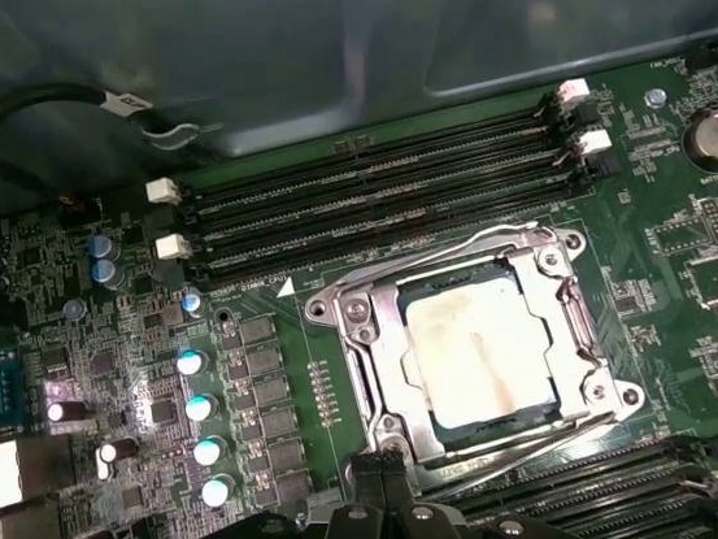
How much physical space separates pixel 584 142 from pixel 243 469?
15.8cm

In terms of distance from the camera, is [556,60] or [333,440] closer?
[333,440]

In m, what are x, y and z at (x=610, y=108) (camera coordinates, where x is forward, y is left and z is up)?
(0.200, -0.097, 0.062)

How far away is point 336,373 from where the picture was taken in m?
0.17

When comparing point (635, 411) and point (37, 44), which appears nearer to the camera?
point (37, 44)

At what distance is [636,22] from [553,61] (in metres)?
0.03

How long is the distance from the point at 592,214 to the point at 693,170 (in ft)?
0.14

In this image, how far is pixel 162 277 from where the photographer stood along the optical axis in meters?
0.16

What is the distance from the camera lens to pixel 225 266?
177 millimetres

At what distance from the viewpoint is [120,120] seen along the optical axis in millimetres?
154

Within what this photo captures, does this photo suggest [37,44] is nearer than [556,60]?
Yes

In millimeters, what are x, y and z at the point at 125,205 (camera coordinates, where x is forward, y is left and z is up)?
(186, 85, 23)

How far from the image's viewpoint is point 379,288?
17.5cm

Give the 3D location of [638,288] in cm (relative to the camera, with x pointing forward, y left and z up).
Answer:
(18.3, -9.9, -0.7)

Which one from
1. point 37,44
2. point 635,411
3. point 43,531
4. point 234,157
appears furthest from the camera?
point 234,157

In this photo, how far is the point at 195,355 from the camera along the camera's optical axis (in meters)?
0.17

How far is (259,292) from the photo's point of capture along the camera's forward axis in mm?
179

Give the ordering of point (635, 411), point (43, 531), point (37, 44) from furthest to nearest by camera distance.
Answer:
point (635, 411)
point (43, 531)
point (37, 44)

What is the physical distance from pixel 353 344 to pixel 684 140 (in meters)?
0.15

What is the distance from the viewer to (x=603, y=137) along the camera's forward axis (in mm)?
176

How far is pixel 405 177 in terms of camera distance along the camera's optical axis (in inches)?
7.40

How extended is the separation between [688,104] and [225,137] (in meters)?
0.18

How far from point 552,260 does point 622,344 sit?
0.123 ft
